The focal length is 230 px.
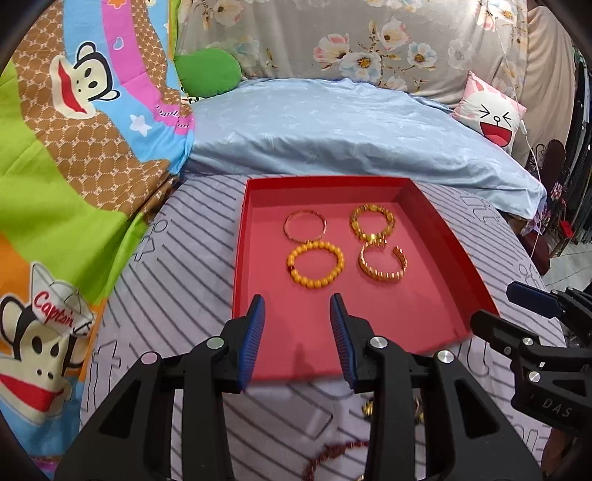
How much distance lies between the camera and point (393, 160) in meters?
0.44

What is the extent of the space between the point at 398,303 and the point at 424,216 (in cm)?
13.3

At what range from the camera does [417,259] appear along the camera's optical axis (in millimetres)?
257

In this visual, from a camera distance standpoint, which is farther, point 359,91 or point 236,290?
point 359,91

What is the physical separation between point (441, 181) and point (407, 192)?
0.835ft

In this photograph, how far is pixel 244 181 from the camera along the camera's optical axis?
369 mm

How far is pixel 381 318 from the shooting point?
0.673 feet

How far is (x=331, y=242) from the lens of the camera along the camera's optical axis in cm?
27.7

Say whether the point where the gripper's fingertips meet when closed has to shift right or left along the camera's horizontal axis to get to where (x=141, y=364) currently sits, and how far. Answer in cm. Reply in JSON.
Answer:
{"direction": "left", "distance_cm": 5.5}

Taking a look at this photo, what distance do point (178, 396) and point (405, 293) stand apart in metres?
0.25

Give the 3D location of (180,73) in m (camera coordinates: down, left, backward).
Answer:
(-0.692, 0.477, -0.659)

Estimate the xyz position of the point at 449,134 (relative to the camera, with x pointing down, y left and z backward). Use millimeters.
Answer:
(-363, -523, -586)

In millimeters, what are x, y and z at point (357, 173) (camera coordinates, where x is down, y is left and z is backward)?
(-146, -134, -468)

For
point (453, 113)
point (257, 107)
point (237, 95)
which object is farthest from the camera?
point (453, 113)

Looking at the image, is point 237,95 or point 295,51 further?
point 295,51

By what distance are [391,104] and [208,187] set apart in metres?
0.81

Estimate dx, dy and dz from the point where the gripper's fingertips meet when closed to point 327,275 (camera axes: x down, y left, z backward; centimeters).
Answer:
(0.3, -3.4, -11.1)

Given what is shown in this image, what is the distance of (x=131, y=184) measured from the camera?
11.76 inches

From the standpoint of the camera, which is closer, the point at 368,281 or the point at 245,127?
the point at 368,281

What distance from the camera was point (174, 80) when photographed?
535mm

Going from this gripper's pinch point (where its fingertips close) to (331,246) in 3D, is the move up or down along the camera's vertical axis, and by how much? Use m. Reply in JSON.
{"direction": "up", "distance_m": 0.028}

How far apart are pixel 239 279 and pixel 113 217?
0.23 metres

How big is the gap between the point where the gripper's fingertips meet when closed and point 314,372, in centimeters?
9.0

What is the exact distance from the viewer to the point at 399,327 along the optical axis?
197 mm

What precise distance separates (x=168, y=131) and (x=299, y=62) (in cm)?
84.1

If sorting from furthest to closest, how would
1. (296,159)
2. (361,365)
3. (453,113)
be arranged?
(453,113) > (296,159) > (361,365)

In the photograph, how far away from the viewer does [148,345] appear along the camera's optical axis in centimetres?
17.6
